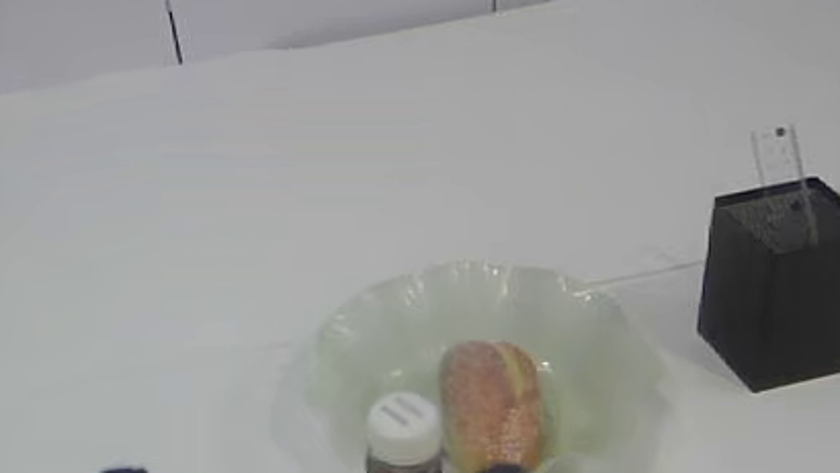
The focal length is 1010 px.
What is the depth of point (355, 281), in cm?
82.2
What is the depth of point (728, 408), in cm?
64.8
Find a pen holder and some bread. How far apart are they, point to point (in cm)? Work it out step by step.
Pen holder: at (791, 250), depth ≈ 59.9 cm
Bread: at (490, 398), depth ≈ 59.7 cm
Gap in the image plane ≈ 19.7 cm
Depth gap = 59.9 - 59.7 = 0.2 cm
Total distance = sqrt(gap in the image plane^2 + depth gap^2) = sqrt(19.7^2 + 0.2^2) = 19.7 cm
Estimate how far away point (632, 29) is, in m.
1.169
